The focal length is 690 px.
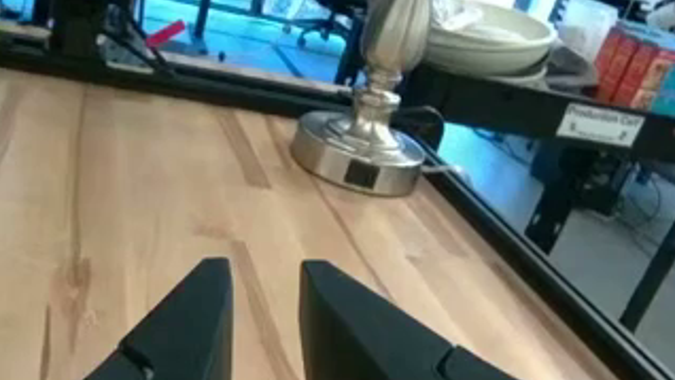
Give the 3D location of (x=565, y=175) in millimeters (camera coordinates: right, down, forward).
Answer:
(621, -43, 2066)

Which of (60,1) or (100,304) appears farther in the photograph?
(60,1)

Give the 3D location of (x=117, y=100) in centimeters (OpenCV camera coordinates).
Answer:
(-22.1, -9.0, 67.1)

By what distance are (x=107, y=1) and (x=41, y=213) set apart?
32.4 centimetres

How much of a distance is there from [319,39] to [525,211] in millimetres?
2523

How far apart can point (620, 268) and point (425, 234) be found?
2490mm

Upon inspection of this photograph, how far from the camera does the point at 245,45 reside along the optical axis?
4.379 meters

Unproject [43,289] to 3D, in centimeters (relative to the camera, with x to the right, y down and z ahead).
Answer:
(-16.3, 5.6, 36.5)

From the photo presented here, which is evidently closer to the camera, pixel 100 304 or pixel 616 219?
pixel 100 304

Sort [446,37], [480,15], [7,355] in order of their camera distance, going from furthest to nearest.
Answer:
[480,15]
[446,37]
[7,355]

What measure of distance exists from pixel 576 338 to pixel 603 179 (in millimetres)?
3044

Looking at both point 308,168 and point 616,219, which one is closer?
point 308,168

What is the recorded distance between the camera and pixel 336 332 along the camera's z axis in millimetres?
84

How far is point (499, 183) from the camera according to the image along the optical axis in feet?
9.655

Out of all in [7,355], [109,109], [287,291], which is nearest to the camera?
[7,355]

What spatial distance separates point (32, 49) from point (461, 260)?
0.471m

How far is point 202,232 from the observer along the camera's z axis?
1.582ft

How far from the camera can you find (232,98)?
761 millimetres

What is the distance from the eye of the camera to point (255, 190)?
1.892 ft

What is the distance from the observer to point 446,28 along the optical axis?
1.380 meters

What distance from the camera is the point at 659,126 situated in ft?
5.109

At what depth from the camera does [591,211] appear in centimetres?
343.7

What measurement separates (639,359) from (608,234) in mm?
2882
